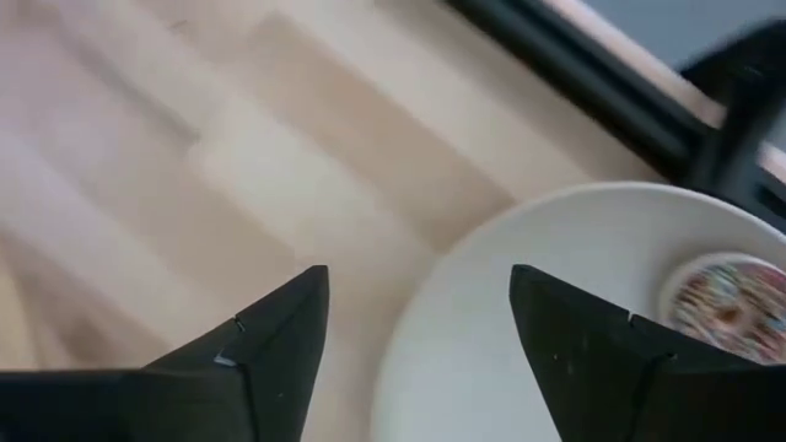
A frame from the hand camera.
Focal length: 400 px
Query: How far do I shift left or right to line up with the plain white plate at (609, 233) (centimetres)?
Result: Right: 8.1 cm
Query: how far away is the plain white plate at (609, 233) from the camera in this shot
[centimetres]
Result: 16.8 cm
